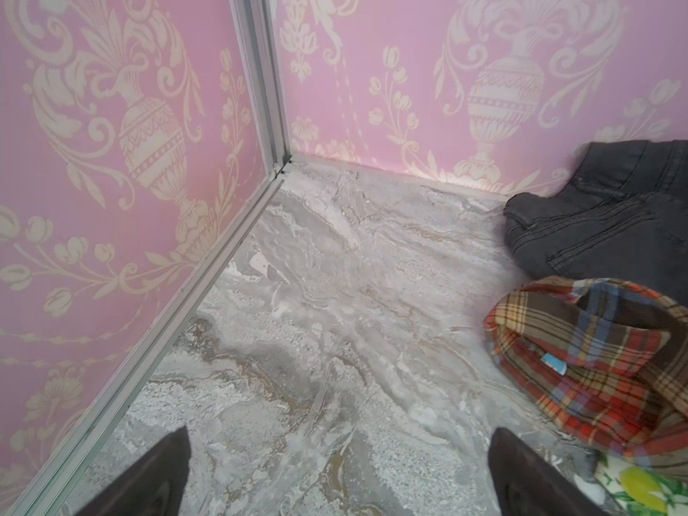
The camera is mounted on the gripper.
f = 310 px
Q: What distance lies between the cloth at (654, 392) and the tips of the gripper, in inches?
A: 11.5 in
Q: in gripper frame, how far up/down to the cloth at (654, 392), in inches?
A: down: 4.0 in
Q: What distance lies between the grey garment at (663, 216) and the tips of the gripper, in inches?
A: 16.4 in
